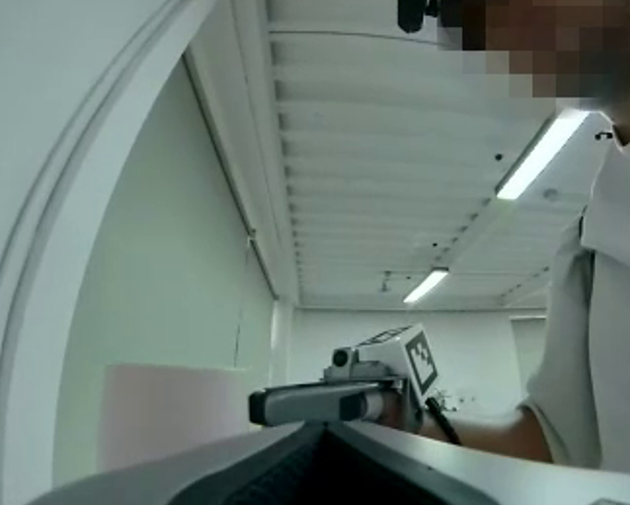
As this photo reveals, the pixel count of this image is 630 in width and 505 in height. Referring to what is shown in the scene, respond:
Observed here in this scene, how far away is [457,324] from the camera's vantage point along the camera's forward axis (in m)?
4.56

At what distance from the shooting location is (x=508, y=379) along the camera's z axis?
405.1cm

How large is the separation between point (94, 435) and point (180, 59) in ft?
4.64

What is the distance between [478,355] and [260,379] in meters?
3.58

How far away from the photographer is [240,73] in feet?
4.42

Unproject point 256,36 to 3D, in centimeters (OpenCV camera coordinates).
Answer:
(-26.9, -102.0, 121.9)

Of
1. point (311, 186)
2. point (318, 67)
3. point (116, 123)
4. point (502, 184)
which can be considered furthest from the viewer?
point (311, 186)

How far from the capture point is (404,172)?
7.609ft

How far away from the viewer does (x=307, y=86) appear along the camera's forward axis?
1.69 metres

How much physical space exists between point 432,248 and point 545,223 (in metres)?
1.32

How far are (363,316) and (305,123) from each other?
3.40 m

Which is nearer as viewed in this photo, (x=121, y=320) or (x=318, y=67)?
(x=121, y=320)

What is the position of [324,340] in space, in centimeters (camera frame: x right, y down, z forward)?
(15.2, 135.7, 440.5)

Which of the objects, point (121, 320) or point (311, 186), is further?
point (311, 186)

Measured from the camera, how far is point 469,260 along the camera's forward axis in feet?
11.77

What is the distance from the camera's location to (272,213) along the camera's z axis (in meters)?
2.46

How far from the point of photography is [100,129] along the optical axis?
42.1 centimetres

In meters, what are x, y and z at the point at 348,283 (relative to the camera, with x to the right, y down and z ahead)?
(0.500, 0.466, 4.380)

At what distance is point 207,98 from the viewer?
1.34 m

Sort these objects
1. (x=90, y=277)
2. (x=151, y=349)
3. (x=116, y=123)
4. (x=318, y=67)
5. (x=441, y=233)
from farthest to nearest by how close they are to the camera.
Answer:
(x=441, y=233), (x=318, y=67), (x=151, y=349), (x=90, y=277), (x=116, y=123)

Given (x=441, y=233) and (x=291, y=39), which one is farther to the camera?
(x=441, y=233)

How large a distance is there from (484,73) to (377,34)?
675mm

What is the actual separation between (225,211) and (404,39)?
4.858 feet
